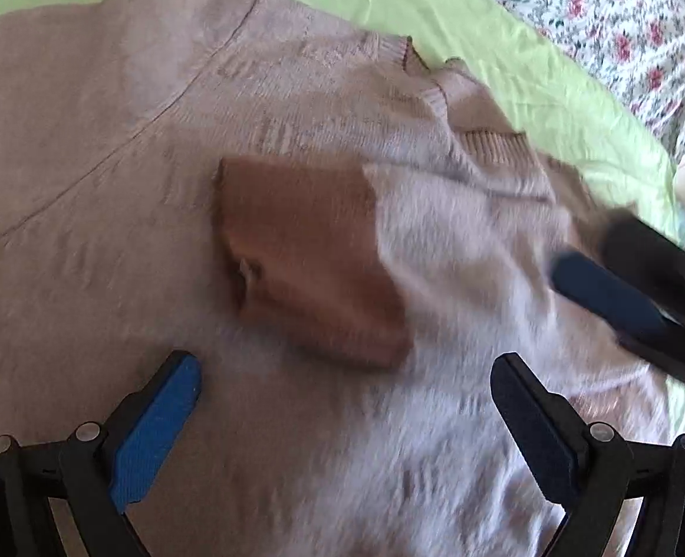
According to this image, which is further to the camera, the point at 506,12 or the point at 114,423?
the point at 506,12

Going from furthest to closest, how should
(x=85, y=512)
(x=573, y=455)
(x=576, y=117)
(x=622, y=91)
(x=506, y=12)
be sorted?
(x=622, y=91)
(x=576, y=117)
(x=506, y=12)
(x=573, y=455)
(x=85, y=512)

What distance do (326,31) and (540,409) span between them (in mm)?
206

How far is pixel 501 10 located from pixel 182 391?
40.2 centimetres

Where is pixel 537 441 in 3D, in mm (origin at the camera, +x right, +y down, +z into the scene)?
(48, 41, 74)

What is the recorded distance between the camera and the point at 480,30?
0.820 feet

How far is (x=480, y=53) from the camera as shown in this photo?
247 millimetres

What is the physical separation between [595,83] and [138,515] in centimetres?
58.9

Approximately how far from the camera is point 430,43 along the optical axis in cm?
21.7

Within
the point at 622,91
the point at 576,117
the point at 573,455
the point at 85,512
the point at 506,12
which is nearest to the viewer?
the point at 85,512

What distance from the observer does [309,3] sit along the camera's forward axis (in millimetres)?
174

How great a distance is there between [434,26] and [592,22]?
0.259 metres

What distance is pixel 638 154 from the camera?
0.404m

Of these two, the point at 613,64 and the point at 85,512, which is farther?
the point at 613,64

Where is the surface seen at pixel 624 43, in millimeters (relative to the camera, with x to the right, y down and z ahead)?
(375, -299, 295)

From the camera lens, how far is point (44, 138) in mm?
91

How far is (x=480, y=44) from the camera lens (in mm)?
248

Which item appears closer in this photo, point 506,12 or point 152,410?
point 152,410

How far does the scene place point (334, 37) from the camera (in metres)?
0.173

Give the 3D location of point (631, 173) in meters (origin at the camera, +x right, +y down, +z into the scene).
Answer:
(0.408, -0.139, 0.379)

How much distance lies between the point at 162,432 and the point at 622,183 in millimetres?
505

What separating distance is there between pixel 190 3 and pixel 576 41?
1.380 ft

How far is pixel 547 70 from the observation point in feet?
0.969
